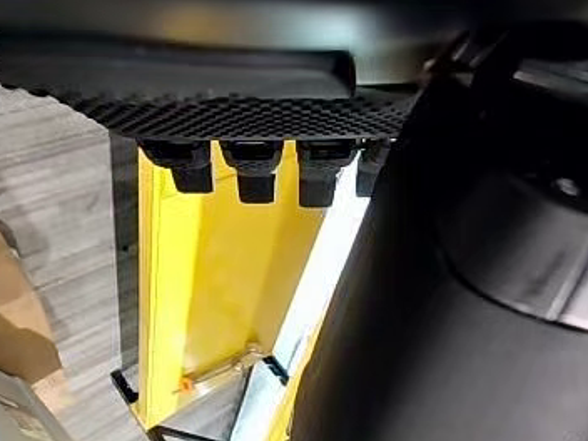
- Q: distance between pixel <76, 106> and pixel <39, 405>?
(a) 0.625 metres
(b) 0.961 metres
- (b) 0.961 metres
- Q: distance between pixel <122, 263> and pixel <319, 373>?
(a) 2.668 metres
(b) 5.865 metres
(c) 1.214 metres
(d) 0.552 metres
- (c) 1.214 metres
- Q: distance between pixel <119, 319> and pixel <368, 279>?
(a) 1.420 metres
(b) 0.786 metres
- (a) 1.420 metres
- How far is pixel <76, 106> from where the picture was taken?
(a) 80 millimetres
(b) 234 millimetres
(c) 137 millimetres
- (a) 80 millimetres
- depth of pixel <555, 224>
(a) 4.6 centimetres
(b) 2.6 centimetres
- (a) 4.6 centimetres
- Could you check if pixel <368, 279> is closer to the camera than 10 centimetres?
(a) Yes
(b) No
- (a) Yes
